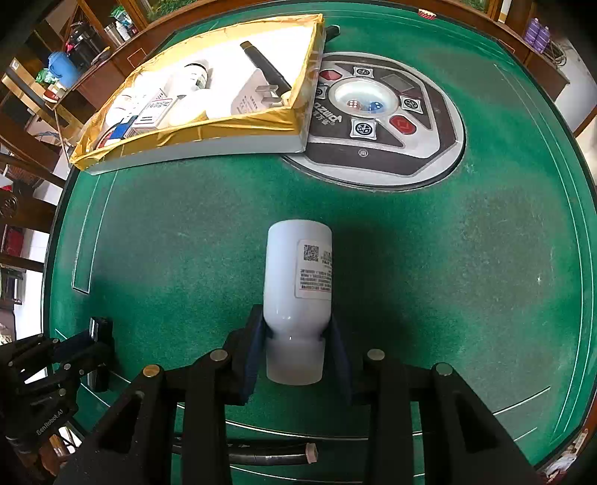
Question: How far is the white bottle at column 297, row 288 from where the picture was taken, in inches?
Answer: approximately 4.0 in

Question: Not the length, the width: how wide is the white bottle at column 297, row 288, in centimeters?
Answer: approximately 3.2 cm

